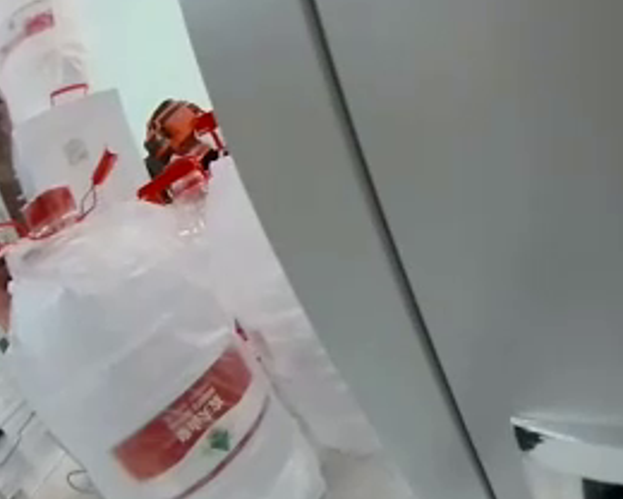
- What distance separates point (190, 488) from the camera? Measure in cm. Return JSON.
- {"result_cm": 40.3}
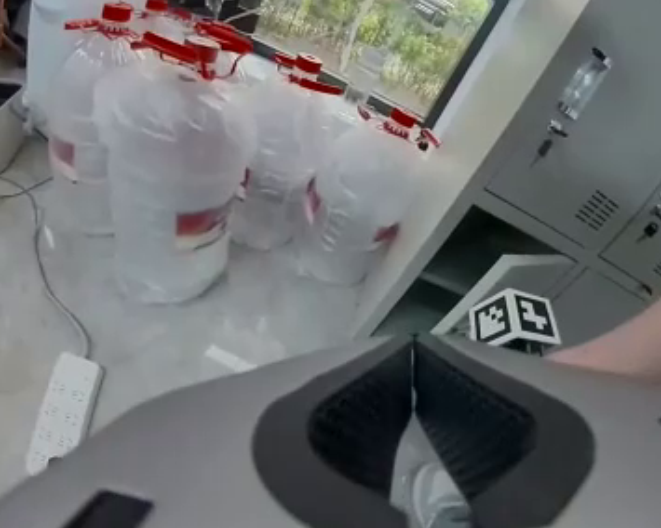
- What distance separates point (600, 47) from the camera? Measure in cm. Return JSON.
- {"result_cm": 18.4}
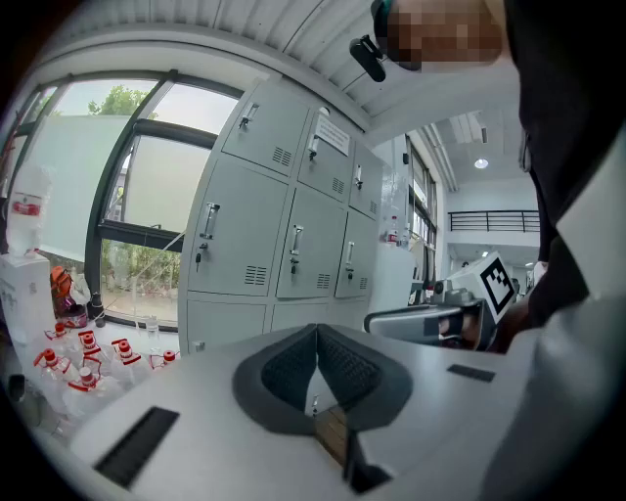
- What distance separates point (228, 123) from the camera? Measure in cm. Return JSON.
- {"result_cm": 38.0}
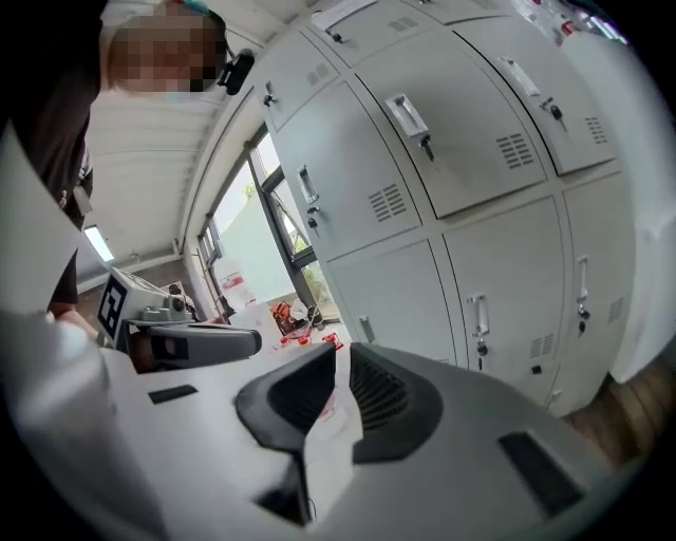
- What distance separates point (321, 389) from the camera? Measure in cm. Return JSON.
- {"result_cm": 8.3}
